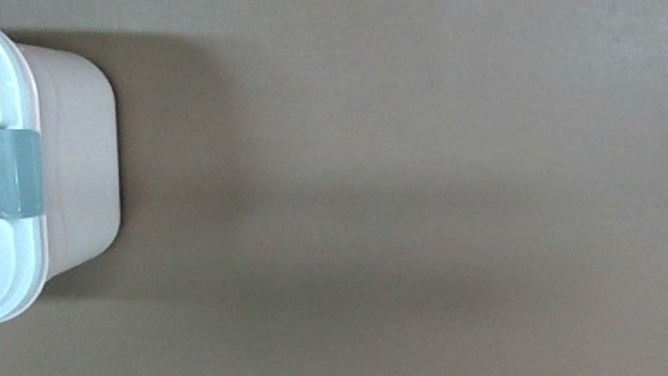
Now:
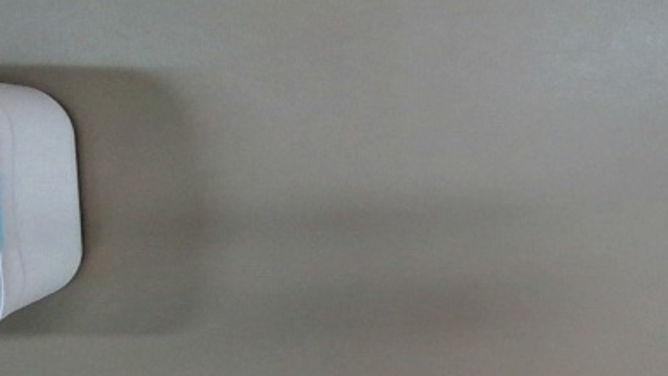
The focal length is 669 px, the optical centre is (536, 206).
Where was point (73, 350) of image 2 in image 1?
[109, 316]
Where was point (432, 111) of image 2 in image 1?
[472, 88]
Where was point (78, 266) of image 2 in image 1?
[116, 232]
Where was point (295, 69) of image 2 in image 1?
[335, 42]
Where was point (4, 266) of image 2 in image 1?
[47, 229]
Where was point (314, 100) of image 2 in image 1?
[353, 74]
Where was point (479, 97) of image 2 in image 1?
[520, 75]
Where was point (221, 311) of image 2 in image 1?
[254, 282]
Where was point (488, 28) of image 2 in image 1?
[531, 5]
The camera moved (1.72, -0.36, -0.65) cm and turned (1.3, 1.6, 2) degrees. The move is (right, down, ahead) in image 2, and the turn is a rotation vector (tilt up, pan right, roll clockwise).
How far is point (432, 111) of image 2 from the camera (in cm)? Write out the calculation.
Same point in image 1: (472, 88)
Lens distortion: small
With the camera's turn undone = (472, 88) rotated by (-1.3, -1.6, -2) degrees = (450, 106)
Disparity in x = 450 - 432 = 18 px
Pixels from centre = 450 - 536 = -86 px
Depth = (focal length * move right - pixels from centre * move ahead) / disparity = (669 * 1.72 - (-86) * (-0.65)) / 18 = (1150.68 - 55.9) / 18 = 1094.78 / 18 = 60.8 cm
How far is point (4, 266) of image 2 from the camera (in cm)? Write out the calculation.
Same point in image 1: (47, 229)
Lens distortion: too large to triangulate
Depth: about 51.4 cm
